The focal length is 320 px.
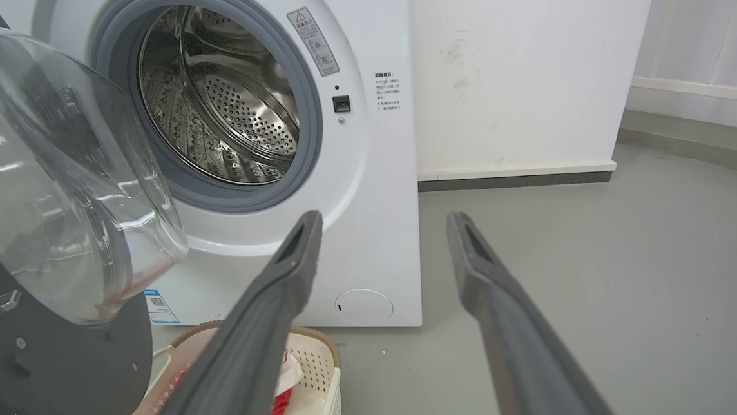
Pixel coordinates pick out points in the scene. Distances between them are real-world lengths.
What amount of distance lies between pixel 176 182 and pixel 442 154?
79.0 centimetres

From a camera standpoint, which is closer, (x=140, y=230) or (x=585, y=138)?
(x=140, y=230)

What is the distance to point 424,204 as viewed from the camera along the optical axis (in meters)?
1.08

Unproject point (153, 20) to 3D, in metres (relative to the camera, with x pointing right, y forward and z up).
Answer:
(-0.303, 0.440, 0.262)

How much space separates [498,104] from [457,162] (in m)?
0.23

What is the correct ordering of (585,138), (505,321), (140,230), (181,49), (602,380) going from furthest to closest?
(585,138) > (181,49) > (602,380) > (140,230) > (505,321)

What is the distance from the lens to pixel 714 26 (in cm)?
103.1

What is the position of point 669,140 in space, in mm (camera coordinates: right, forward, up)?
(1191, 1181, 266)

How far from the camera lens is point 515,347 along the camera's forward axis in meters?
0.07

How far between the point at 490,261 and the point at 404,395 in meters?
0.58

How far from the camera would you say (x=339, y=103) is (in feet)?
1.42

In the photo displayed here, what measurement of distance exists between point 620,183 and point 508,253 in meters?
0.56

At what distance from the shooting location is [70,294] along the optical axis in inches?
8.58

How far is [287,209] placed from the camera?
21.06 inches

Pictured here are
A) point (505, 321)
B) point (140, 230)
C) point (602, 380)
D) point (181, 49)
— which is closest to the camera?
point (505, 321)

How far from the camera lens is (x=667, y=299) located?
651 millimetres

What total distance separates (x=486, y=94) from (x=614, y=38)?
0.37m

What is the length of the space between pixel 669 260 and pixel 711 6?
3.343 feet

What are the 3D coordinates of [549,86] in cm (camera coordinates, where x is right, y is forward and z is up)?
(53.9, 92.2, 36.2)

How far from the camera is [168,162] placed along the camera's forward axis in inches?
21.86

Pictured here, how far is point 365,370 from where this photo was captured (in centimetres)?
61.6

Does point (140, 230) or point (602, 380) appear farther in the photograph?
point (602, 380)
